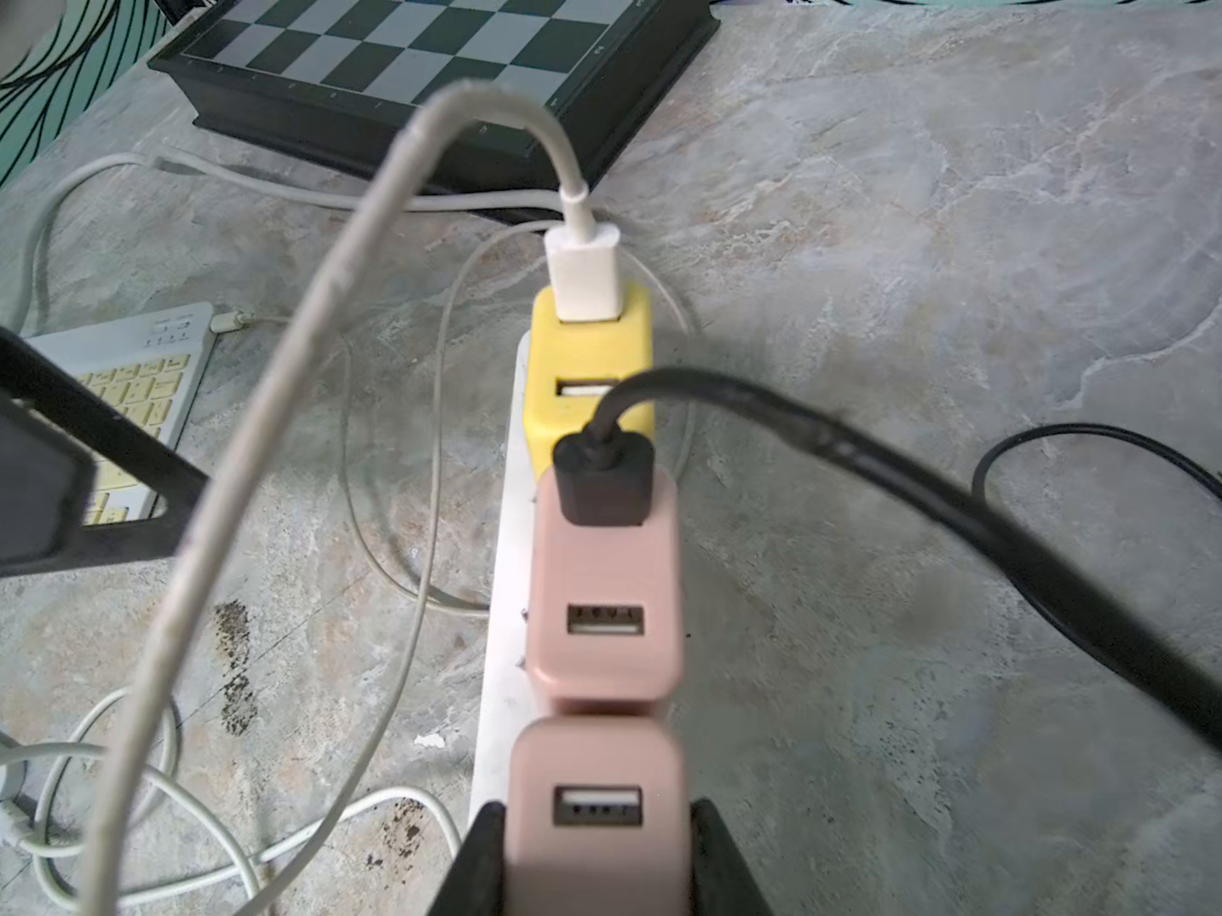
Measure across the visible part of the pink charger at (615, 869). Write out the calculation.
Actual size ≈ 2.6 cm
Endpoints: (504, 869), (691, 869)
Size in pixels = 691 - 504 = 187 px
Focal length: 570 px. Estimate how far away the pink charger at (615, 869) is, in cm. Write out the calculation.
Distance = focal length · actual size / size in pixels = 570 · 2.6 / 187 = 7.9 cm
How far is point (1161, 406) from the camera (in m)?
0.19
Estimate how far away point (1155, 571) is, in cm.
17.4
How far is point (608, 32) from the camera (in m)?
0.29
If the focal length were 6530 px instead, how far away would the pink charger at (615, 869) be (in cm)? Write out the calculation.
Distance = focal length · actual size / size in pixels = 6530 · 2.6 / 187 = 90.8 cm
